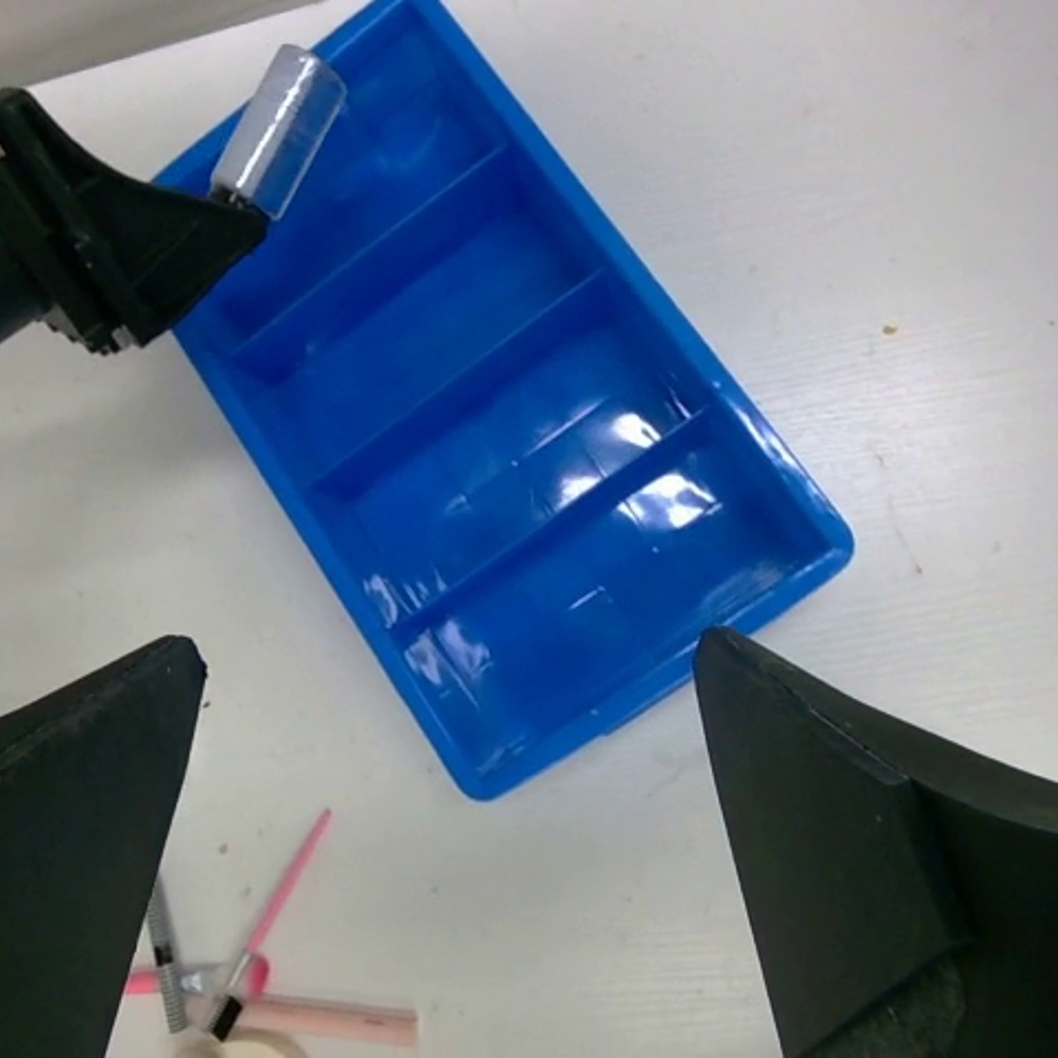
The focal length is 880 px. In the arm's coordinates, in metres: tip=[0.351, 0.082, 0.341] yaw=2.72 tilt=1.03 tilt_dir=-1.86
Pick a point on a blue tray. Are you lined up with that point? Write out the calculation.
Blue tray: pixel (527, 474)
Where the gripper would land if it went straight down: (593, 654)
Offset right in the picture ≈ -0.032 m
Offset up in the picture ≈ 0.094 m
Picture right, in the arm's axes = (cos(yaw), sin(yaw)) = (cos(2.72), sin(2.72)) = (-0.912, 0.409)
Picture up, in the arm's axes = (-sin(yaw), cos(yaw)) = (-0.409, -0.912)
Move = offset right · picture right + offset up · picture up = -0.032 · (-0.912, 0.409) + 0.094 · (-0.409, -0.912) = (-0.009, -0.099) m
Goal = tip + move = (0.351, 0.082) + (-0.009, -0.099) = (0.342, -0.017) m
Distance to move = √((-0.009)² + (-0.099)²) = 0.099 m
Lined up (within 0.02 m)? 0.099 ≥ 0.02, so no
